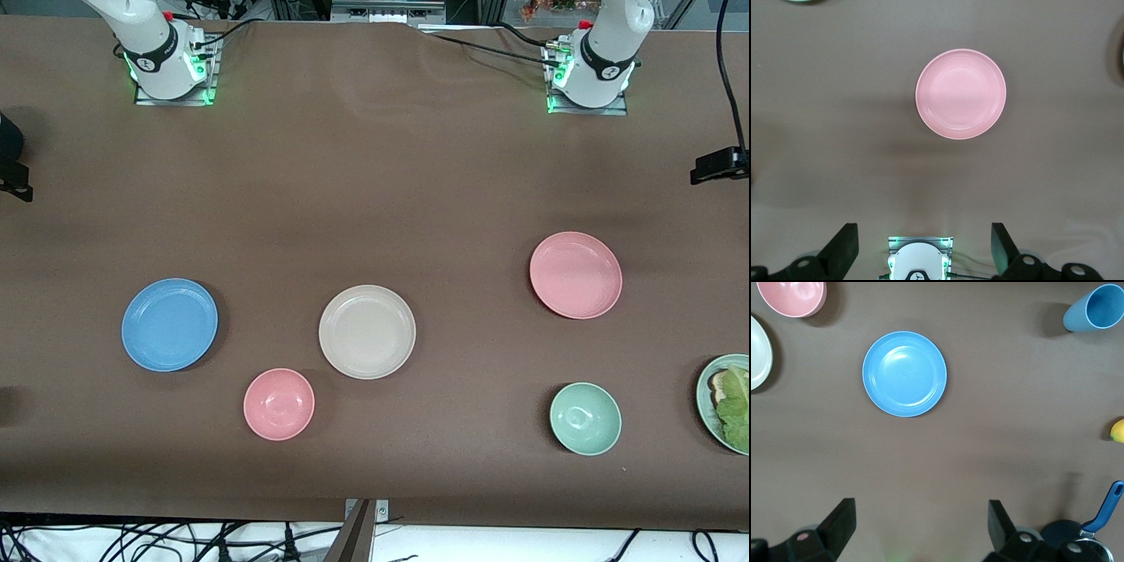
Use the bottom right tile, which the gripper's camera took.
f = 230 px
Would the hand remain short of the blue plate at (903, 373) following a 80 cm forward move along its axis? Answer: No.
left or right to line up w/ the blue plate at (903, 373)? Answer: left
